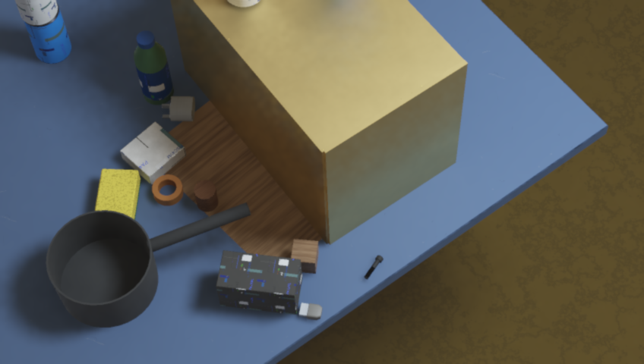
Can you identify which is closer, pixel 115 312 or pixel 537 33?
pixel 115 312

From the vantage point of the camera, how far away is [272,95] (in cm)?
203.9

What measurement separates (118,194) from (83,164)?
0.12 m

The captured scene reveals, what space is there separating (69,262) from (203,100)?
0.39m

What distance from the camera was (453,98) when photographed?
2111 millimetres

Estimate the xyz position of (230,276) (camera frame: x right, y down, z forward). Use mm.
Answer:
(-146, 151, 2132)

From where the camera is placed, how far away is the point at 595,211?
3.23 meters

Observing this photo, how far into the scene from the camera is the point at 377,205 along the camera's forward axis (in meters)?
2.24

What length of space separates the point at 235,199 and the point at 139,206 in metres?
0.16

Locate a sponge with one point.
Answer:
(118, 191)

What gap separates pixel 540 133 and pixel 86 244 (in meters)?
0.81

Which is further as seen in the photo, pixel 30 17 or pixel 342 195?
pixel 30 17

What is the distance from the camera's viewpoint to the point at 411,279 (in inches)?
124.20

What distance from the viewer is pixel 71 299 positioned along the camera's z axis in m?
2.10

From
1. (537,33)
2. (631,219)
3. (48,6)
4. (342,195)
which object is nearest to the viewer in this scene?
(342,195)

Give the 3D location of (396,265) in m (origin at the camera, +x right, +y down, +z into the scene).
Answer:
(0.124, 0.140, 2.218)

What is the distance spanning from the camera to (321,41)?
6.816 ft

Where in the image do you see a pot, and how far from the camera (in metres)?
(115, 263), 2.229 metres

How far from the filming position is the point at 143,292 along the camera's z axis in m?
2.14
